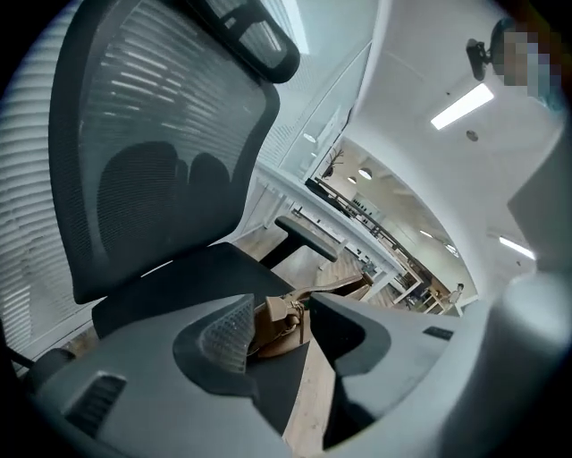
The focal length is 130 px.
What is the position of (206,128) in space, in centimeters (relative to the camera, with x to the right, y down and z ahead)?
(-16.1, -20.6, 21.6)

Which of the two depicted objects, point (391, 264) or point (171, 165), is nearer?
point (171, 165)

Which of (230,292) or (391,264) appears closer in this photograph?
(230,292)

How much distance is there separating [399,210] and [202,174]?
493.9 cm

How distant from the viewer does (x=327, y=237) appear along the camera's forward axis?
3.169 meters

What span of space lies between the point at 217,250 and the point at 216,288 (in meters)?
0.156

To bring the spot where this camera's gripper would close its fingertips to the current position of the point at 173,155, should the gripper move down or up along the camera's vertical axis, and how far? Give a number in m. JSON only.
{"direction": "up", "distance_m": 0.185}

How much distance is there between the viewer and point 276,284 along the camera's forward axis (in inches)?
18.25

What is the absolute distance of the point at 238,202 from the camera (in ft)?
1.366

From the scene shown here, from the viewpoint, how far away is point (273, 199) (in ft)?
4.778

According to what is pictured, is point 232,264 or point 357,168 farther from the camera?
point 357,168

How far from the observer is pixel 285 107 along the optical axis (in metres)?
0.576

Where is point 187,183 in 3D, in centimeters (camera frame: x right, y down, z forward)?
(-20.2, -9.3, 23.7)

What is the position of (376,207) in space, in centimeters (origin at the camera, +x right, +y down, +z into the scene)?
(284.7, -64.3, 370.1)

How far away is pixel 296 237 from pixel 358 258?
3.271 meters

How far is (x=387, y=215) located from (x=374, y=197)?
2.389 ft

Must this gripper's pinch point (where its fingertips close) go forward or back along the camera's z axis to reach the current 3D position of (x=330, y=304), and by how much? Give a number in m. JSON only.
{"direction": "back", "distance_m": 0.023}

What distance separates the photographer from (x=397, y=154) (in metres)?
2.260

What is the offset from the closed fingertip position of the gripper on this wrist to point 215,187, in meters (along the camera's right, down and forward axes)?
(-0.183, -0.159, 0.206)

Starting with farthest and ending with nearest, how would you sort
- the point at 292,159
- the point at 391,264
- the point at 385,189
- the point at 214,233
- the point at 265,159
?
1. the point at 385,189
2. the point at 292,159
3. the point at 265,159
4. the point at 391,264
5. the point at 214,233

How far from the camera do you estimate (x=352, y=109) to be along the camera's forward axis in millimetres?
1773

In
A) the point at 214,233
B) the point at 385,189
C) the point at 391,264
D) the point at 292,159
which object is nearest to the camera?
the point at 214,233

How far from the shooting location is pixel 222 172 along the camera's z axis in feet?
1.025

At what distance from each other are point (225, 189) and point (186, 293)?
0.297 meters

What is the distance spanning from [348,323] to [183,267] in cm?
42.9

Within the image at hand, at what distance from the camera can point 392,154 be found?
2.297 meters

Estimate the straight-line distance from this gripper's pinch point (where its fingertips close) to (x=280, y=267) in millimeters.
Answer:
1241
